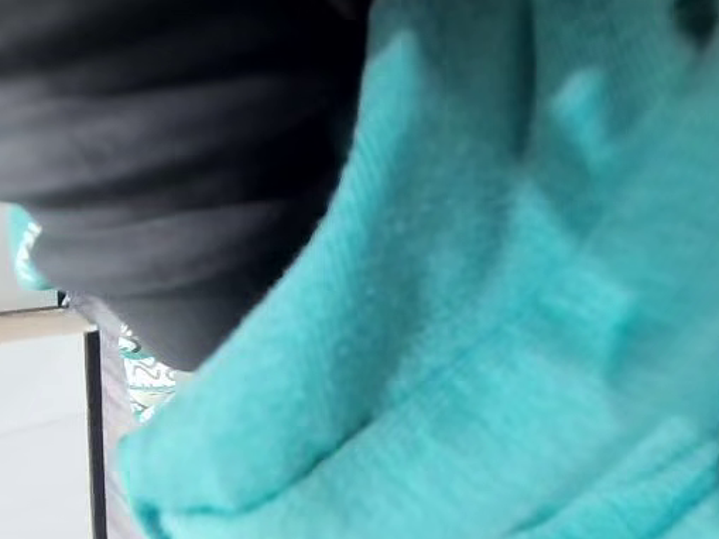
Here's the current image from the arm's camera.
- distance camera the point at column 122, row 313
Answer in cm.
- About 6.8 centimetres.
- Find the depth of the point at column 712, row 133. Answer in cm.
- About 4.8 centimetres.
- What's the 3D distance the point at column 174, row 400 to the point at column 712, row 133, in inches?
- About 3.0 inches.
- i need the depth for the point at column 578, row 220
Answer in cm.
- About 5.2 centimetres.
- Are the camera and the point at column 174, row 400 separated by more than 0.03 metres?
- Yes.
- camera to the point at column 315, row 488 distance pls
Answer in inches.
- About 2.2 inches.
